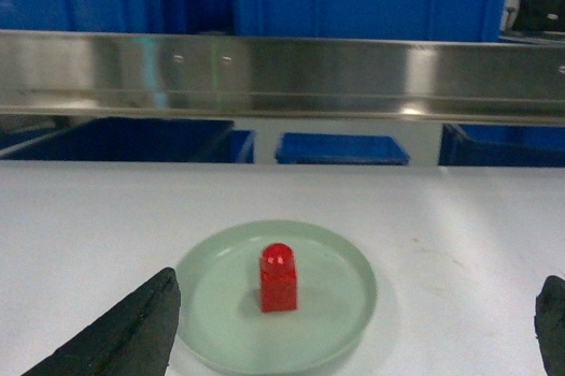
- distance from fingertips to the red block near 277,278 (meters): 0.249
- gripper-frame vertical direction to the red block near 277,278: down
